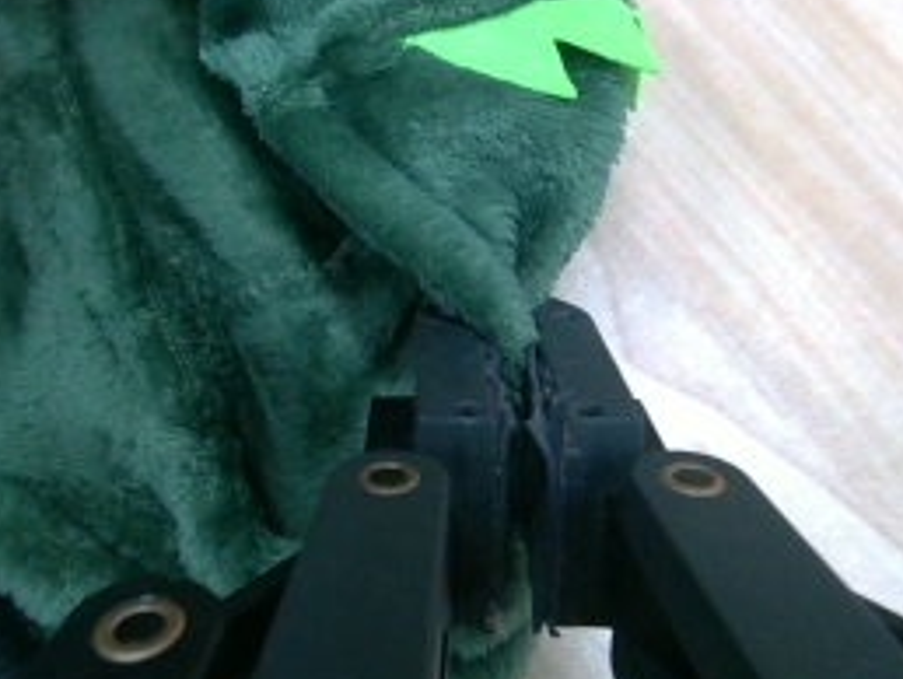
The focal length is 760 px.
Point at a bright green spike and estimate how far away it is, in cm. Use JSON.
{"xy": [502, 47], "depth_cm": 9.5}
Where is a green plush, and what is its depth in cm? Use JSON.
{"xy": [92, 211], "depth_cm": 10.9}
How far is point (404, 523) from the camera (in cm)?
6.4
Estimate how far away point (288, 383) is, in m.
0.11
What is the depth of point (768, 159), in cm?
15.3
